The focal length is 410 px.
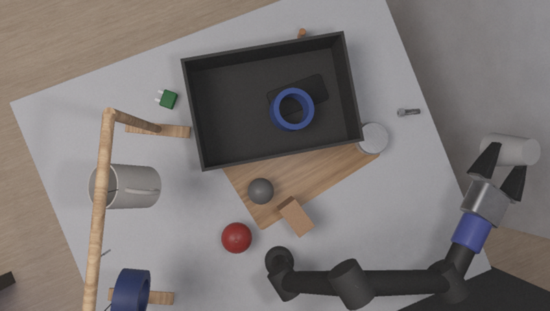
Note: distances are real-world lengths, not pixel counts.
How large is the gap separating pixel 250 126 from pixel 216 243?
0.31m

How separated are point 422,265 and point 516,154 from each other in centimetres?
44.0

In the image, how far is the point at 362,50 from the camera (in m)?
1.08

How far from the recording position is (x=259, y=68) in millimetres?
1054

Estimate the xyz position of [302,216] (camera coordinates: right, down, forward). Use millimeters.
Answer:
(65, 145, 969)

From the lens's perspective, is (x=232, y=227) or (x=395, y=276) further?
(x=232, y=227)

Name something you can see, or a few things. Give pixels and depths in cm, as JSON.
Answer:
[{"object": "can", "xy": [373, 138], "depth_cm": 104.0}, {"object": "ball", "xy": [261, 191], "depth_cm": 98.8}, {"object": "box", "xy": [295, 216], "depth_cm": 96.8}]

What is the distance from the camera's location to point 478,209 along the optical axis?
756 millimetres

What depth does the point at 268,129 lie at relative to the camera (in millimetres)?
1054

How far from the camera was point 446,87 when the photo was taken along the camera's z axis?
1372 mm

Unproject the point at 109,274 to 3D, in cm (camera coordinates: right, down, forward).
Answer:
(-41.5, 29.8, 102.9)

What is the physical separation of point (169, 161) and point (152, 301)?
353mm

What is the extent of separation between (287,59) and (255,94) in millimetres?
125

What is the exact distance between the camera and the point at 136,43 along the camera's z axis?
5.562ft

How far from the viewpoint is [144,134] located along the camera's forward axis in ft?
3.40

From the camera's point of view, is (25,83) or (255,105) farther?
(25,83)

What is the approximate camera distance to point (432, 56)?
4.518 feet

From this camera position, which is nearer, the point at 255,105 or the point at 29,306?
the point at 255,105
